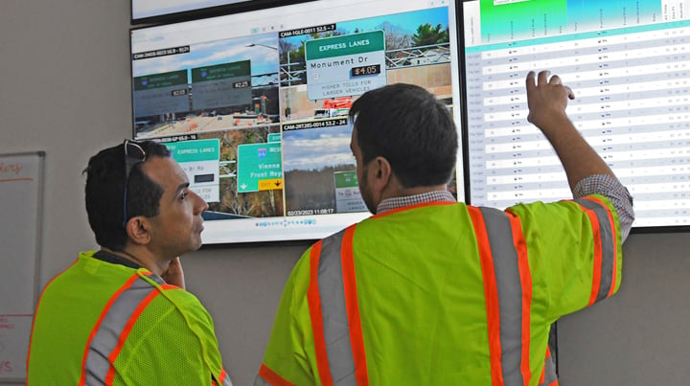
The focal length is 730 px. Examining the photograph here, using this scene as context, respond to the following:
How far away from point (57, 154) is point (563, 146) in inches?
89.2

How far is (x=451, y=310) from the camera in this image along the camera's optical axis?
3.81 feet

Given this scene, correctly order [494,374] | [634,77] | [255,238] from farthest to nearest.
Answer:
[255,238] > [634,77] > [494,374]

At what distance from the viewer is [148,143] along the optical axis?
1656 millimetres

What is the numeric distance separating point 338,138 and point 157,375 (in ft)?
4.16

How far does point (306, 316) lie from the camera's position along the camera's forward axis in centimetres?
120

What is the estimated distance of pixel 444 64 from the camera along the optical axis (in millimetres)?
2361

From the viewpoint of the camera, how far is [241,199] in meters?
2.60

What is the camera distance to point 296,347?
1206mm

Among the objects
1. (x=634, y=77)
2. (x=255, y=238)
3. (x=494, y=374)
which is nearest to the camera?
(x=494, y=374)

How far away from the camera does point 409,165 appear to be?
1217 millimetres

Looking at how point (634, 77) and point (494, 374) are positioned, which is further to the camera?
point (634, 77)

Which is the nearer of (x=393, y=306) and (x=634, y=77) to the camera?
(x=393, y=306)

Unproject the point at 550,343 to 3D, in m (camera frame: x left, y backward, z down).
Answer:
(-0.63, -2.24, 0.46)

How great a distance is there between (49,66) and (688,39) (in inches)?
93.6

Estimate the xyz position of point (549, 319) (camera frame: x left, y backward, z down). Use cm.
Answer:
(-34, -121, 21)

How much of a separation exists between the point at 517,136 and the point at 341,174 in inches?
23.7

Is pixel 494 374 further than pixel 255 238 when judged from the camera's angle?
No

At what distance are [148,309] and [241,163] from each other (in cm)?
124

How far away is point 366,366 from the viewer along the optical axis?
46.8 inches

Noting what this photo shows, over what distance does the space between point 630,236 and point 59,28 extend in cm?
232

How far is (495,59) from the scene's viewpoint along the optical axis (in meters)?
2.31

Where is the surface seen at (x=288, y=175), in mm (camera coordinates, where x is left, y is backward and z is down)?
(196, -2545, -60)
